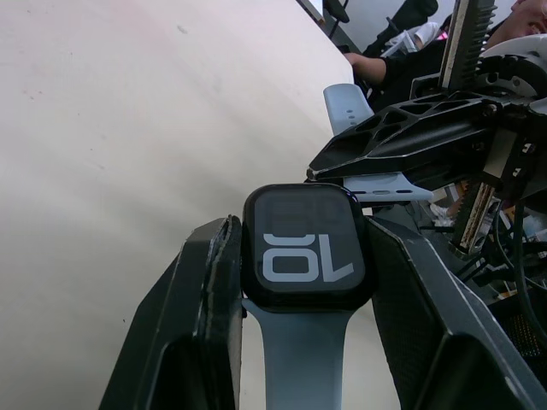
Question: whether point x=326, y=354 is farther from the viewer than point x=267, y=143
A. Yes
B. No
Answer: B. No

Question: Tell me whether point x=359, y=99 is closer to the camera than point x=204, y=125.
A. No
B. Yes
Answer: B. Yes

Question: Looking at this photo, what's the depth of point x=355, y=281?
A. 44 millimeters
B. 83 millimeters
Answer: B. 83 millimeters

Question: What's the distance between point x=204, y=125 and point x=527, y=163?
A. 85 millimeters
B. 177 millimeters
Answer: B. 177 millimeters

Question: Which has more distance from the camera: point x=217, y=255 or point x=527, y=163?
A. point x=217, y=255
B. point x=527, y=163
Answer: B. point x=527, y=163

